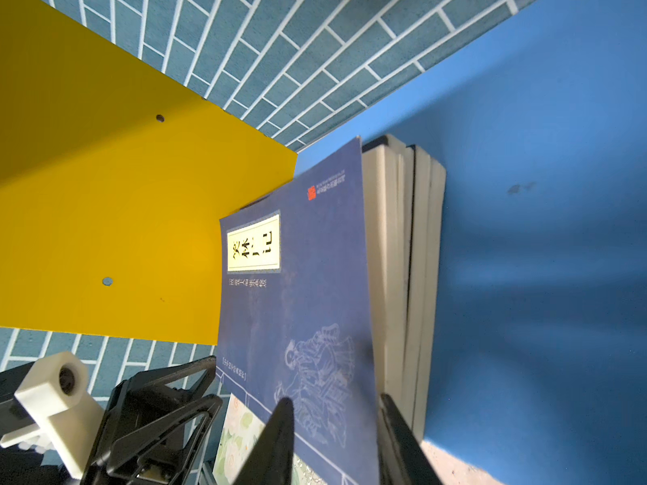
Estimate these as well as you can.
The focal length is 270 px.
measured depth of the blue board seen at (x=565, y=209) ... 102 millimeters
range point (x=136, y=123) to the blue board seen at (x=565, y=209) ... 279 millimeters
point (x=283, y=240) camera range ... 157 millimeters
depth separation point (x=569, y=346) to point (x=130, y=74) ... 134 millimeters
camera range to point (x=612, y=410) ... 78 millimeters
